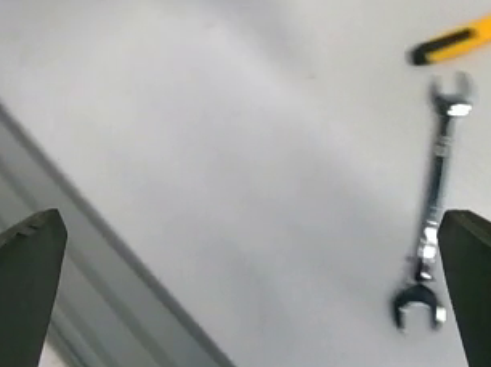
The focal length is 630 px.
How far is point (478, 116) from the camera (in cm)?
36.3
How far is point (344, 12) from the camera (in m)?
0.408
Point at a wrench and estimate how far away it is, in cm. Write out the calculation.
Position in the image: (451, 106)
Edges: (420, 304), (444, 94)
Size in the image = sqrt((444 - 420)^2 + (304 - 94)^2) = 211 px
Actual size ≈ 12.1 cm
Distance = focal length * actual size / size in the image = 630 * 12.1 / 211 = 36.1 cm
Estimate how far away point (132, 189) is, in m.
0.429
